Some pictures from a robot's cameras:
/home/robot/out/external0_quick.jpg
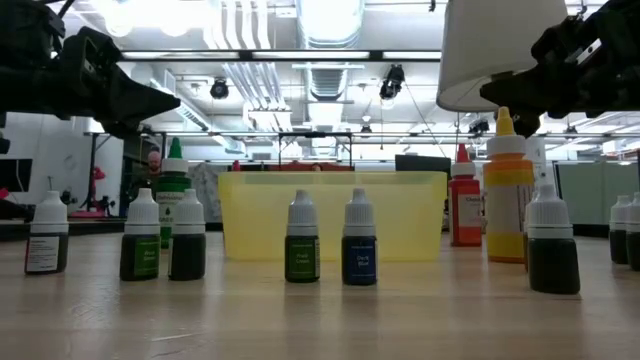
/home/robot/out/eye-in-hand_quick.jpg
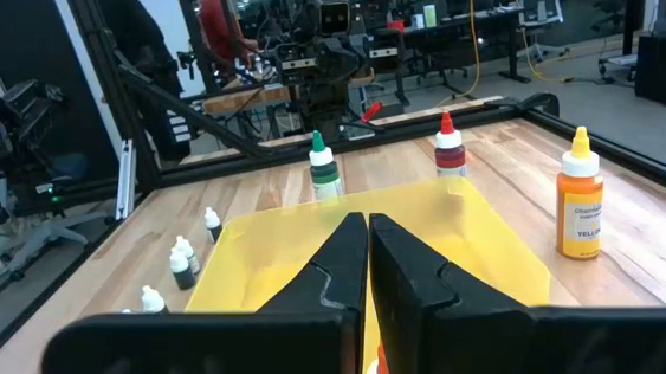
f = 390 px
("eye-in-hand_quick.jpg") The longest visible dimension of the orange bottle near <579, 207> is 120 mm.
